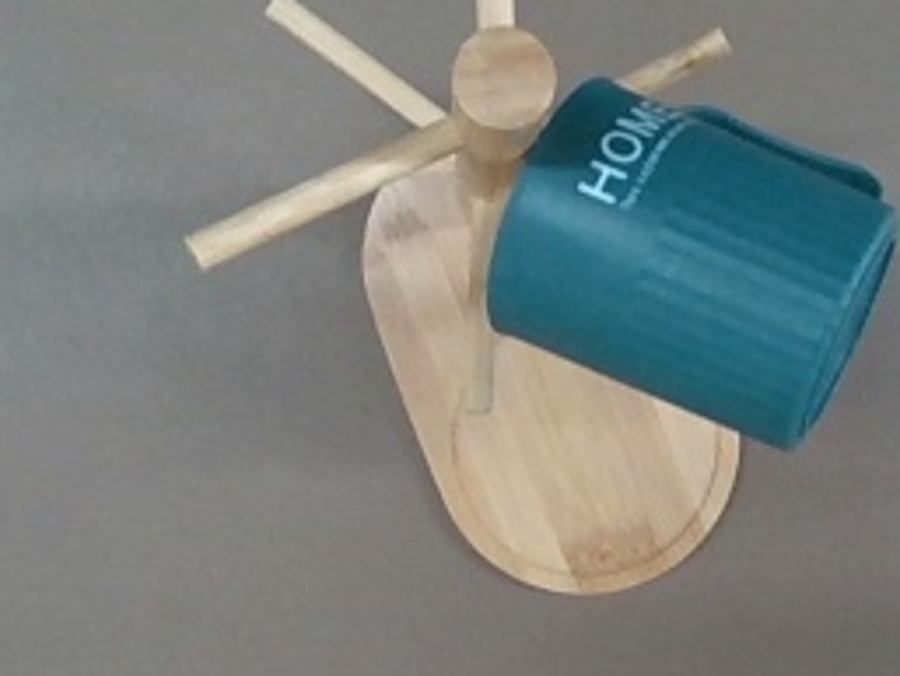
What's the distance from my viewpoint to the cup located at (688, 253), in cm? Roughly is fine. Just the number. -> 36
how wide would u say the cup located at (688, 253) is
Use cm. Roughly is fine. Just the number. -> 10
